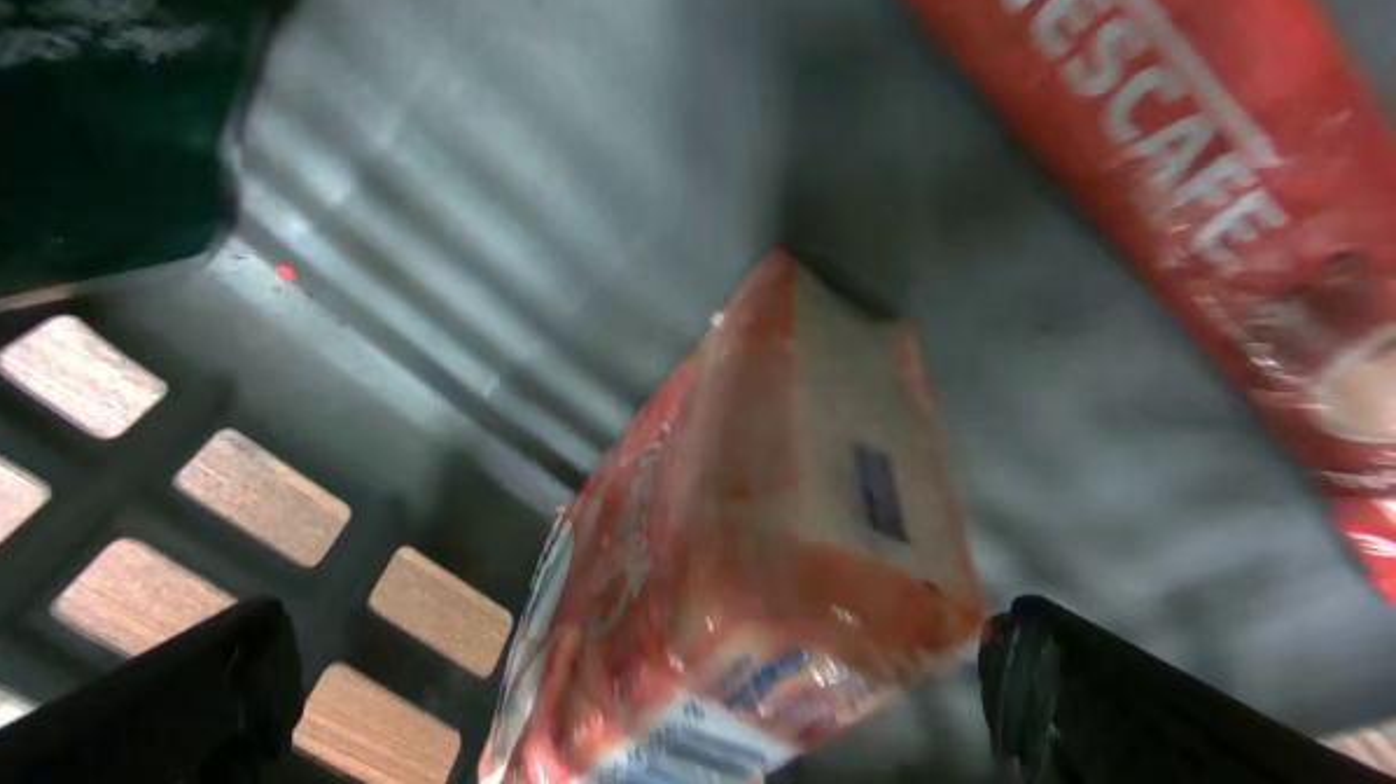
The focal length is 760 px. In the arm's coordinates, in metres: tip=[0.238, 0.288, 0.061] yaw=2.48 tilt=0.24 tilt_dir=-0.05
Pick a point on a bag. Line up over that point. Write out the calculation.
Bag: at (1149, 52)
Spot straight below the gripper: (643, 633)
Error right in the image: about 0.047 m
Error up in the image: about 0.065 m
Image right, in the arm's axes = (cos(yaw), sin(yaw)) = (cos(2.48), sin(2.48)) = (-0.789, 0.614)
Image up, in the arm's axes = (-sin(yaw), cos(yaw)) = (-0.614, -0.789)
Move = error right * image right + error up * image up = 0.047 * (-0.789, 0.614) + 0.065 * (-0.614, -0.789) = (-0.077, -0.022) m
Target = tip + move = (0.238, 0.288) + (-0.077, -0.022) = (0.161, 0.266) m
Length of the move = sqrt((-0.077)^2 + (-0.022)^2) = 0.080 m
Lined up to begin with (within 0.02 m)? 0.080 >= 0.02, so no
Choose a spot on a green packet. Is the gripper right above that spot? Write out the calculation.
Green packet: at (80, 45)
Spot straight below the gripper: (643, 633)
Error right in the image: about -0.064 m
Error up in the image: about 0.064 m
Image right, in the arm's axes = (cos(yaw), sin(yaw)) = (cos(2.48), sin(2.48)) = (-0.789, 0.614)
Image up, in the arm's axes = (-sin(yaw), cos(yaw)) = (-0.614, -0.789)
Move = error right * image right + error up * image up = -0.064 * (-0.789, 0.614) + 0.064 * (-0.614, -0.789) = (0.011, -0.090) m
Target = tip + move = (0.238, 0.288) + (0.011, -0.090) = (0.249, 0.198) m
Length of the move = sqrt(0.011^2 + (-0.090)^2) = 0.091 m
Lined up (within 0.02 m)? 0.091 >= 0.02, so no
